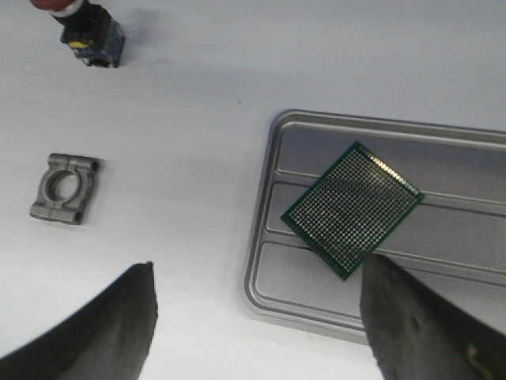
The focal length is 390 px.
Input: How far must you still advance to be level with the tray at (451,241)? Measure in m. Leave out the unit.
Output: 0.129
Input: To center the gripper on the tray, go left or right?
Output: right
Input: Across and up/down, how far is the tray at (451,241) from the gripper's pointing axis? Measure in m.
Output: right by 0.127, down by 0.056
